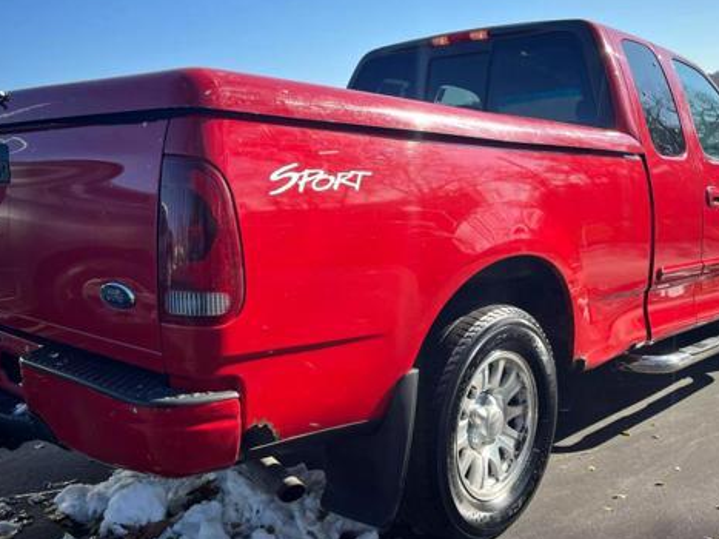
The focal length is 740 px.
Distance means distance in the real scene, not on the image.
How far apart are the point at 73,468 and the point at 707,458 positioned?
3.24 m

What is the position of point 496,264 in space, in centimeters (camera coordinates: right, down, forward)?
(54, -2, 290)

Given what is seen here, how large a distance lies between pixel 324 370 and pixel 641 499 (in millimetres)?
1930

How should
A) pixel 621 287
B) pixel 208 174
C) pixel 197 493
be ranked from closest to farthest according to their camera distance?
pixel 208 174 < pixel 197 493 < pixel 621 287

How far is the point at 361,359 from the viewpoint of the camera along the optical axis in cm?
231

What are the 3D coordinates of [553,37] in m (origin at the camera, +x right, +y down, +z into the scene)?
(1.05, -1.26, 4.03)

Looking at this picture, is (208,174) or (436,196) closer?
(208,174)

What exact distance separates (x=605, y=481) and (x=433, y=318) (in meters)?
1.61

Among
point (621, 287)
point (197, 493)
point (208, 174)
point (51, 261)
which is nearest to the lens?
point (208, 174)

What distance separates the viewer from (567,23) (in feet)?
12.9

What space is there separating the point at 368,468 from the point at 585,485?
1.52m

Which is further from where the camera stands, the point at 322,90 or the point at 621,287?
the point at 621,287

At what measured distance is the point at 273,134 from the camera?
6.67 feet

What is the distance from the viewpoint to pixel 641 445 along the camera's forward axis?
4.04 metres

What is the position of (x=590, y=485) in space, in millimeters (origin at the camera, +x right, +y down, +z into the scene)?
(1096, 1026, 3504)

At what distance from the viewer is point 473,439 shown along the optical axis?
115 inches

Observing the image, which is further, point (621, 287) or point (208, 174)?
point (621, 287)

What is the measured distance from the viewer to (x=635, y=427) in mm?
4338

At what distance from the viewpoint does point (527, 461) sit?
3105mm

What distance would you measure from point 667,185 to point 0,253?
10.3ft

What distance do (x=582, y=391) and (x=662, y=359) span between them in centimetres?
126

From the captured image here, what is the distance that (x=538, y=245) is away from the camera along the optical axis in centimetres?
295

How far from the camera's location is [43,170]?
2359 millimetres
